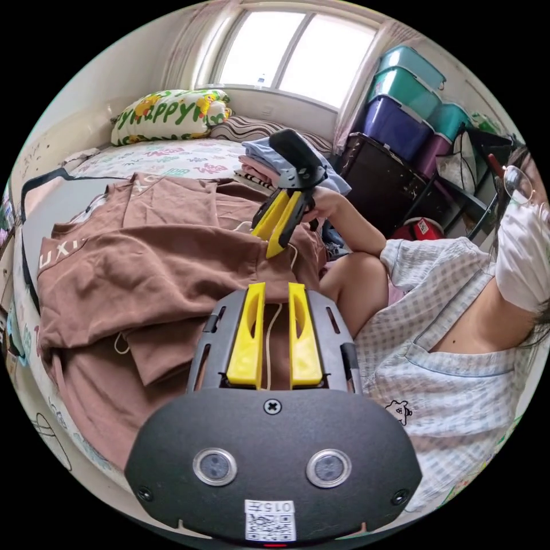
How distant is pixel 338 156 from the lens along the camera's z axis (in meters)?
1.048

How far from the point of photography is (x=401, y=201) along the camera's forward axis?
0.853 meters

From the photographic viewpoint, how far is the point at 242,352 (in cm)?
7.0

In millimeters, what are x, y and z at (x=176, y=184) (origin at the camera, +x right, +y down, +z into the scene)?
(-280, -266, 348)

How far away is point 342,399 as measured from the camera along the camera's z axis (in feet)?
0.148

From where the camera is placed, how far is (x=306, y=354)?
6.9 centimetres

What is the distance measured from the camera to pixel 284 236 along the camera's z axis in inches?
7.91

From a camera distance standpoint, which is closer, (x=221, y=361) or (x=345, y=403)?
(x=345, y=403)

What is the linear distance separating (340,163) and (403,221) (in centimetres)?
69.7

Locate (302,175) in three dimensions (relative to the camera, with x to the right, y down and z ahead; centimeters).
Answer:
(4.3, -17.2, 22.8)

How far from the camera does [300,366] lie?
6.4 centimetres

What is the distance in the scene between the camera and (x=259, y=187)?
509mm

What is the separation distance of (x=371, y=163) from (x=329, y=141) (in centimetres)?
59.5

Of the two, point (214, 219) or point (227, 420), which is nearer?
point (227, 420)

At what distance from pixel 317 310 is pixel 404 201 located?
1.299 m

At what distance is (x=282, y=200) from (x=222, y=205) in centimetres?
15.4

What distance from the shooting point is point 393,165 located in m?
0.715

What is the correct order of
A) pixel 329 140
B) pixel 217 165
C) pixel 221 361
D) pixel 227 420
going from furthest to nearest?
pixel 329 140 → pixel 217 165 → pixel 221 361 → pixel 227 420

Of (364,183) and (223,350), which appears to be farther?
(364,183)

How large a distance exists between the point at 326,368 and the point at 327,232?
0.895 meters

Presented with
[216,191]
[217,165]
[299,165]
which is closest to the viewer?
[299,165]

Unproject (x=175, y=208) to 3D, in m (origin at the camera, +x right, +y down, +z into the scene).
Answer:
(-0.220, -0.156, 0.288)

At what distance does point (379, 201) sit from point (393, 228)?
25.1cm
